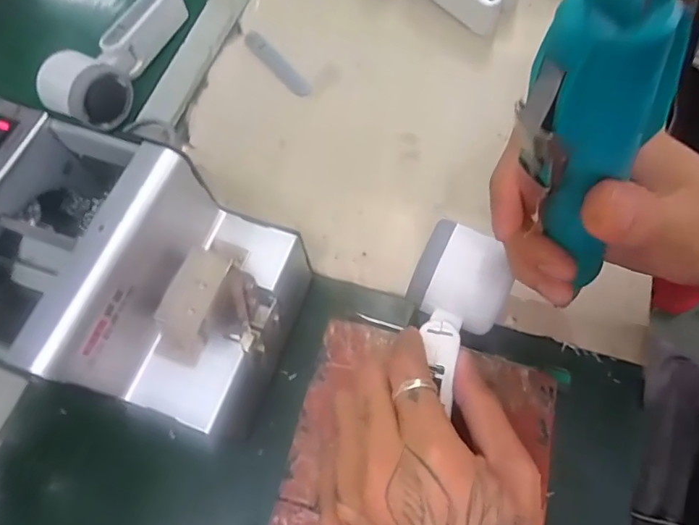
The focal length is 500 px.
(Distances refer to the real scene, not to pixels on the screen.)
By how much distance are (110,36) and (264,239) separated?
0.267m

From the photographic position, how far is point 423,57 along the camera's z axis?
1.473ft

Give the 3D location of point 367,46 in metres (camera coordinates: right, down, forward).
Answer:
(0.017, -0.202, 0.456)

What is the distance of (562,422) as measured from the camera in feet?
1.105

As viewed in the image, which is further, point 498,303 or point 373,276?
point 373,276

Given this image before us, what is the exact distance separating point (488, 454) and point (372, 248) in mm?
182

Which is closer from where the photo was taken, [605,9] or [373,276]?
[605,9]

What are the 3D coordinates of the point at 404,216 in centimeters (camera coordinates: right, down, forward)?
(4.4, -3.7, 39.3)

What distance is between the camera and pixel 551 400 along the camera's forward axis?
0.301 meters

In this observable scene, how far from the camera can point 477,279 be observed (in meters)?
0.298

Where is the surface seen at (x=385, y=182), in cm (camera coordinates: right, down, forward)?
(2.9, -6.6, 40.5)

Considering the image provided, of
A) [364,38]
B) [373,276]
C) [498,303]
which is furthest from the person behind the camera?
[364,38]

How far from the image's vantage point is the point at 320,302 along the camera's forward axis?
370 millimetres

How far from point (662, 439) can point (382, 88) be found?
37.6cm

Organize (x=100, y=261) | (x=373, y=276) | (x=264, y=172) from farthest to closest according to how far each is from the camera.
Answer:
(x=264, y=172)
(x=373, y=276)
(x=100, y=261)

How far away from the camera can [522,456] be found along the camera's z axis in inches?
9.57

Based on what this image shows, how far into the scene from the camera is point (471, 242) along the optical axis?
304 millimetres

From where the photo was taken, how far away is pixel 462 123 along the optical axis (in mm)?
424

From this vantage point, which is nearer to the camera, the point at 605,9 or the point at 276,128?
the point at 605,9

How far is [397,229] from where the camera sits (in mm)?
390

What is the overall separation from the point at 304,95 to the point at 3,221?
26.3cm

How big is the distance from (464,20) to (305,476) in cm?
41.0

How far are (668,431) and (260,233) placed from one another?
14.58 inches
